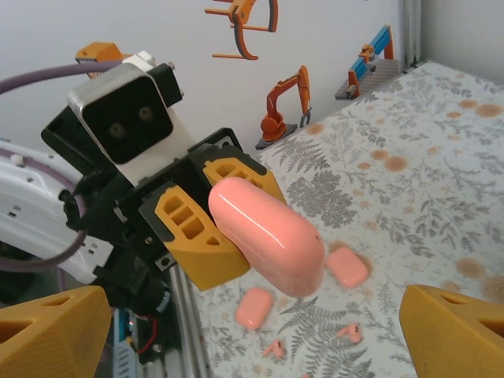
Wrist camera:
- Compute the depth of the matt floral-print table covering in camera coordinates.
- 54.5 cm
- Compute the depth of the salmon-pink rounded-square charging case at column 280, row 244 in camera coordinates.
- 11.5 cm
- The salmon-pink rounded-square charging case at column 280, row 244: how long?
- 5.9 cm
